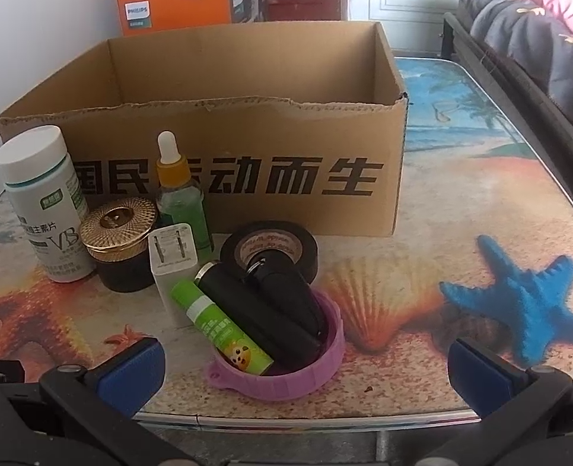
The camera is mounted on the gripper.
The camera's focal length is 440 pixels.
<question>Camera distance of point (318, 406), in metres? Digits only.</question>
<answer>0.219</answer>
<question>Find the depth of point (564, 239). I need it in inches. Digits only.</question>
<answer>11.9</answer>
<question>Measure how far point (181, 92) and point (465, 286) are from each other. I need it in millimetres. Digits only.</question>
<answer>365</answer>
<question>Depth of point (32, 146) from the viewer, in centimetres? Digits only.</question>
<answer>24.8</answer>
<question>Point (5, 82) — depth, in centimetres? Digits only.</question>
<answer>96.0</answer>
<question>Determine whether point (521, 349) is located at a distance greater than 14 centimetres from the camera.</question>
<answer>Yes</answer>
